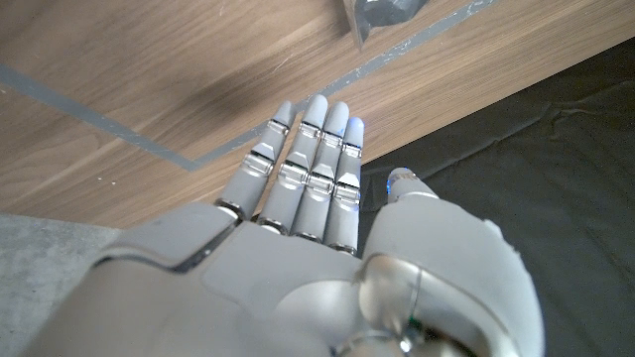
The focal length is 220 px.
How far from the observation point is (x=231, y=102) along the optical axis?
264mm

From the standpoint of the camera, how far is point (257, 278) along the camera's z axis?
0.203ft

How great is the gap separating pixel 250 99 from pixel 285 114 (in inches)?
6.41

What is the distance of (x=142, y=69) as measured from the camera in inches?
7.99

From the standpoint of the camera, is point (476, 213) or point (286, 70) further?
point (476, 213)

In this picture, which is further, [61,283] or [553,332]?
[553,332]

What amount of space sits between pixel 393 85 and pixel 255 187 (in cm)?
30.1

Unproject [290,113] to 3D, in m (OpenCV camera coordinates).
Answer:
(-0.019, -0.041, 0.134)

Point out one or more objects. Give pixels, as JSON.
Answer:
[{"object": "foil", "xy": [382, 12]}]

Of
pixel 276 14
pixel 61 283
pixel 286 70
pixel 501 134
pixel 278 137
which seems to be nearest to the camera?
pixel 278 137

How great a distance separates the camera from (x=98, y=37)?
0.569 ft

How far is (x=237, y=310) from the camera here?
0.05 m

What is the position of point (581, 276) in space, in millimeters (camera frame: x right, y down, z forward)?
(437, 139, 370)

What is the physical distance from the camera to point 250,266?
2.53 inches

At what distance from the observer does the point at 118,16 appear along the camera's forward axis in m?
0.17

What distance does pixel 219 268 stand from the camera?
61 millimetres

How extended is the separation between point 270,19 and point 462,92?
0.37 m

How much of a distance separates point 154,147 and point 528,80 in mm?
676
